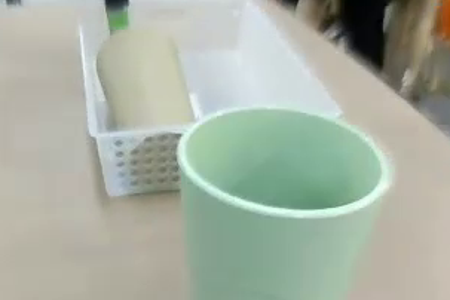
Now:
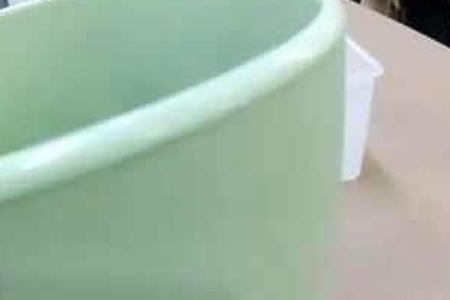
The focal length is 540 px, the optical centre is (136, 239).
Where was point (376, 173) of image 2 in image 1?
hidden
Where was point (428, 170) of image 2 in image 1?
hidden
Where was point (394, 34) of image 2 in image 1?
[340, 61]
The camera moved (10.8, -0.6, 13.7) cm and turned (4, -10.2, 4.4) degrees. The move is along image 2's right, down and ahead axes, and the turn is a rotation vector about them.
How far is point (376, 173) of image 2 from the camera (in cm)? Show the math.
Same point in image 1: hidden, so can't triangulate
Estimated depth ~ 31.1 cm
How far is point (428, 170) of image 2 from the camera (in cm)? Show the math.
Same point in image 1: hidden, so can't triangulate
Estimated depth ~ 30.0 cm
